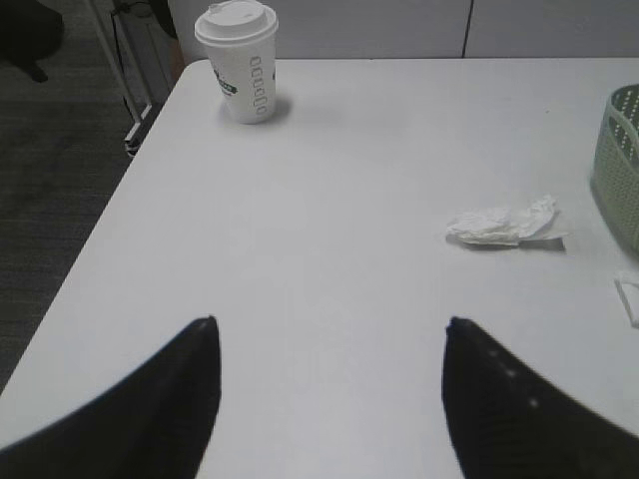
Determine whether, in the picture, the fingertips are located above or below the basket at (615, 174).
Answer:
Below.
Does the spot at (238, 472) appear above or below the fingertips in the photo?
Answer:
Below.
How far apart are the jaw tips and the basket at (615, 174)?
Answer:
Around 40.2 cm.
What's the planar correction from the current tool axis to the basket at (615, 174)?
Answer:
24.8 cm to the right, 3.5 cm down.
